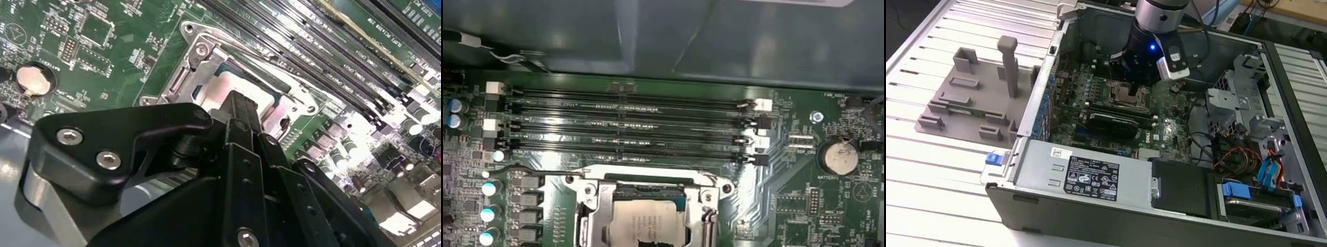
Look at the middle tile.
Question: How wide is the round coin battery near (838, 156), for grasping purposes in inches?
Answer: ~0.9 inches

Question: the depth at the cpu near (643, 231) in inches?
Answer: ~6.9 inches

